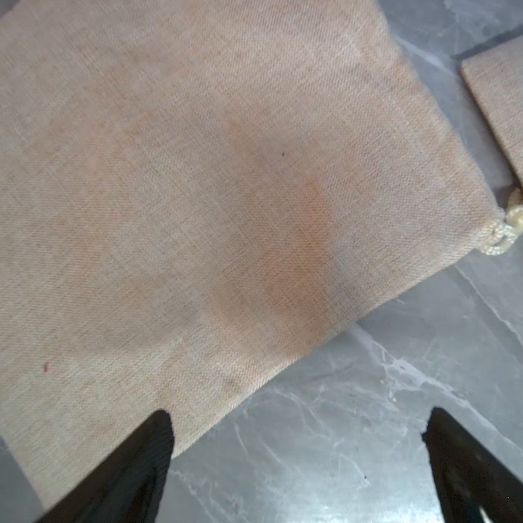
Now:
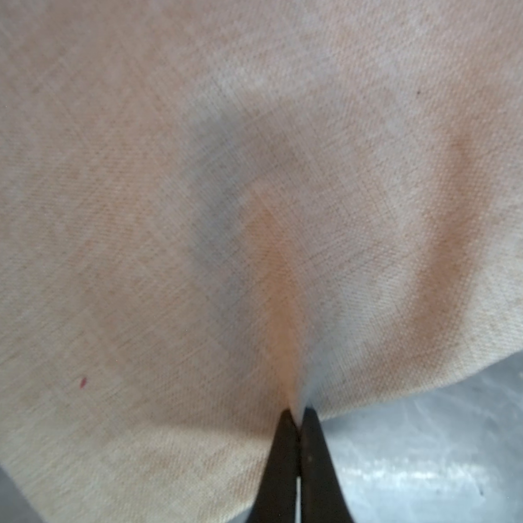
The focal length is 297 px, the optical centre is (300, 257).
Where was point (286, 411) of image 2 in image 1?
moved
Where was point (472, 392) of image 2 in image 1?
[349, 397]
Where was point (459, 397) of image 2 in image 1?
[339, 402]
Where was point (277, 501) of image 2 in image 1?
on the gripper
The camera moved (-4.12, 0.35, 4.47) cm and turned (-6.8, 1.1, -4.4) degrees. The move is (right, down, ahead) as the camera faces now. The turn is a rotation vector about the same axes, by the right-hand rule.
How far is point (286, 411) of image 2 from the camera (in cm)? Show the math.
Same point in image 1: it moved, so can't triangulate
Depth ~ 9.2 cm
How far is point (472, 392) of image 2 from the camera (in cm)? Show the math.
Same point in image 1: (349, 397)
Lens distortion: small, but non-square pixels can throw off triangulation
Depth ~ 9.7 cm
